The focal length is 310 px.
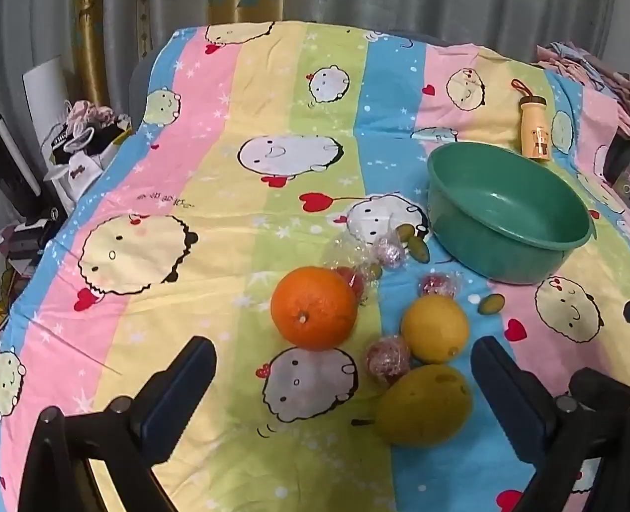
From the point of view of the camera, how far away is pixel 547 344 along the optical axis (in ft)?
0.714

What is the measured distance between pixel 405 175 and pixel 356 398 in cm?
32.9

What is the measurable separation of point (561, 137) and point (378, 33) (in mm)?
503

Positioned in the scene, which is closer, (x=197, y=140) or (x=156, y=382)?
(x=156, y=382)

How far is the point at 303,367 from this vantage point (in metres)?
0.226

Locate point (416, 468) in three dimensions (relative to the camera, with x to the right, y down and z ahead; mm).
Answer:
(64, 145, 161)

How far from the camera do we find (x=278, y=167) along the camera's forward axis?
431mm

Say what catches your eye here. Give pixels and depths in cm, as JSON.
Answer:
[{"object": "orange", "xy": [314, 307], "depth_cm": 21.0}, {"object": "yellow bottle", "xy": [535, 128], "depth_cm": 45.8}, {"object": "striped cartoon cloth", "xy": [257, 206], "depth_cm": 36.4}, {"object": "lemon", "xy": [434, 327], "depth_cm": 19.9}, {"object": "small wrapped red fruit", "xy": [389, 357], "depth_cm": 20.3}, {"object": "pear", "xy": [424, 407], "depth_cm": 15.4}]

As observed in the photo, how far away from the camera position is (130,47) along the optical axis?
672 mm

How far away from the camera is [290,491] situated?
0.153 meters

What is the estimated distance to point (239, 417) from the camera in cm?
19.3

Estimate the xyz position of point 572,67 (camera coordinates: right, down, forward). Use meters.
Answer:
(0.679, -0.518, 0.476)

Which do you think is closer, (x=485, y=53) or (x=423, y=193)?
(x=423, y=193)

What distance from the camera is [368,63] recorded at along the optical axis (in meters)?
0.488

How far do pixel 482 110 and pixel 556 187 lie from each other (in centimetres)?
29.7

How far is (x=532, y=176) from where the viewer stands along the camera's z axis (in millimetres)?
327

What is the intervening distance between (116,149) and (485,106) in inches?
31.16

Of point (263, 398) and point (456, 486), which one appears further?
point (263, 398)
